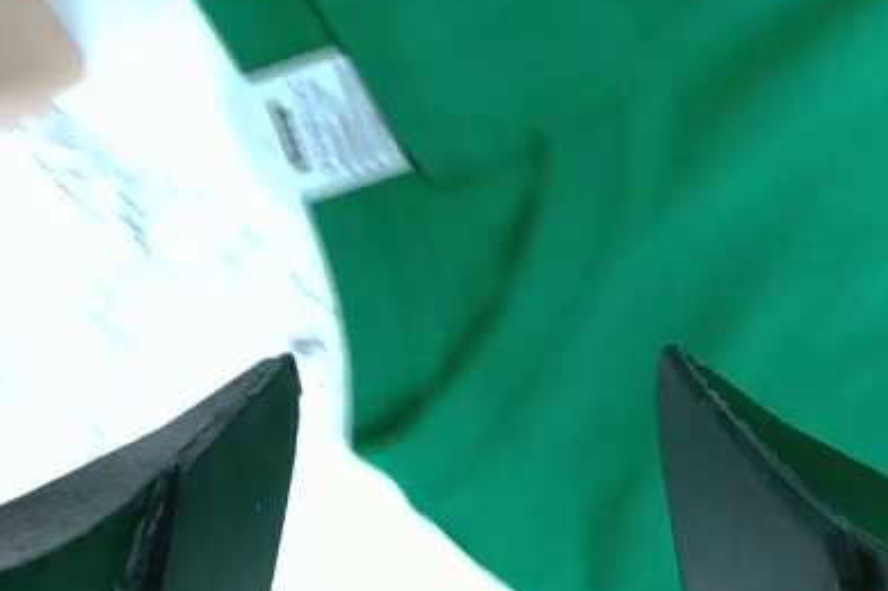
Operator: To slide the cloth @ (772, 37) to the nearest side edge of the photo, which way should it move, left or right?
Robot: right
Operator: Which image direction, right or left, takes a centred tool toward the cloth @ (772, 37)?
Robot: right
